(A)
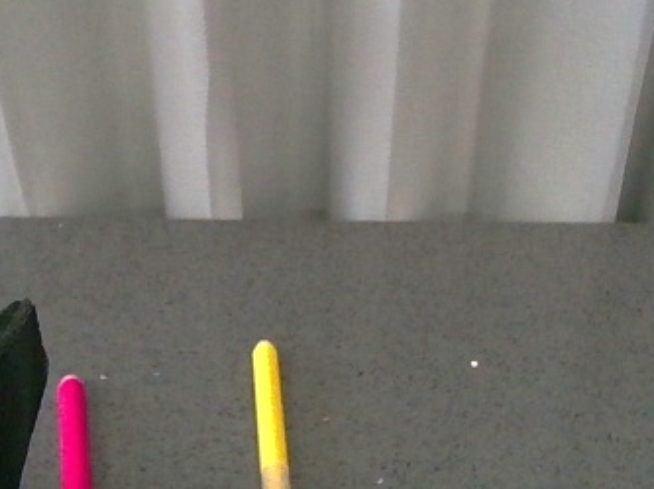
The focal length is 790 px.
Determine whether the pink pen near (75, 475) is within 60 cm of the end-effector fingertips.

yes

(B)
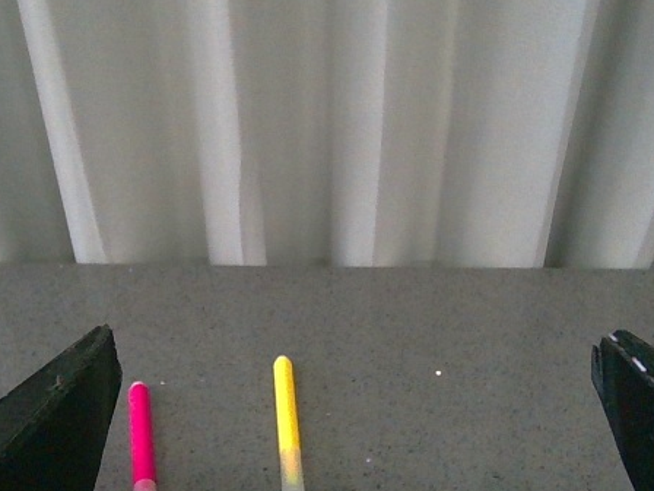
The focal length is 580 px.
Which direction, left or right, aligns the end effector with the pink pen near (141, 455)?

left

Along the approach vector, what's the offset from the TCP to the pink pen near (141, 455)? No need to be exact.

20 cm

